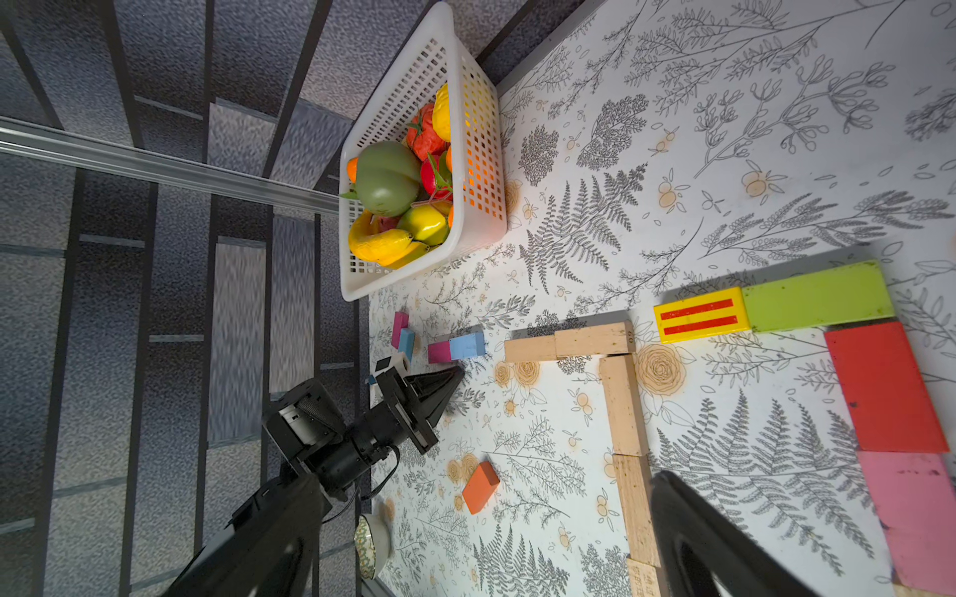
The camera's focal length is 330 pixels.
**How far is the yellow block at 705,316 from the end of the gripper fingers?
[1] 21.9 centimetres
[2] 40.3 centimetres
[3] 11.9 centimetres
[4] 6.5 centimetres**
[1] 21.9 centimetres

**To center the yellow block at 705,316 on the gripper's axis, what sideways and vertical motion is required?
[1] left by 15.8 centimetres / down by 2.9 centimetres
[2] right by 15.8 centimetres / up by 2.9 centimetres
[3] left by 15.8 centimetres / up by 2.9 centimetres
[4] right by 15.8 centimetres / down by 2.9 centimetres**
[4] right by 15.8 centimetres / down by 2.9 centimetres

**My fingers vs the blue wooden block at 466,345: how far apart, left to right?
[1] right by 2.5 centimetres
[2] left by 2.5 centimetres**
[2] left by 2.5 centimetres

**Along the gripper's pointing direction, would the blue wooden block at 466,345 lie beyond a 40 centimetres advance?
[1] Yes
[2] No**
[2] No

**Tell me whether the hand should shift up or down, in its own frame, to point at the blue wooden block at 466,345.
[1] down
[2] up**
[1] down

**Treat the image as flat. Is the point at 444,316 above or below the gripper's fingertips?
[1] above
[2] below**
[1] above

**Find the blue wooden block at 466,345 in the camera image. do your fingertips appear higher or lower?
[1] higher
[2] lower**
[2] lower

